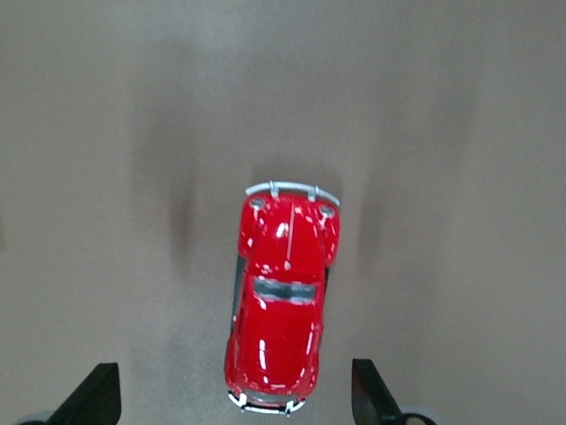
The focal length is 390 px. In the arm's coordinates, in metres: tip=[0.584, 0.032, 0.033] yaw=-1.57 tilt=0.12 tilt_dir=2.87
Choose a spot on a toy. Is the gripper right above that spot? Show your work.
Toy: at (290, 225)
Where the gripper would land: (238, 369)
Error right in the image ≈ 0.022 m
Error up in the image ≈ 0.062 m
Image right, in the arm's axes = (cos(yaw), sin(yaw)) = (cos(-1.57), sin(-1.57)) = (0.001, -1.000)
Image up, in the arm's axes = (-sin(yaw), cos(yaw)) = (1.000, 0.001)
Move = error right × image right + error up × image up = 0.022 × (0.001, -1.000) + 0.062 × (1.000, 0.001) = (0.062, -0.022) m
Target = tip + move = (0.584, 0.032) + (0.062, -0.022) = (0.646, 0.010) m
Length of the move = √(0.062² + (-0.022)²) = 0.066 m
Lined up (within 0.02 m)? 0.066 ≥ 0.02, so no
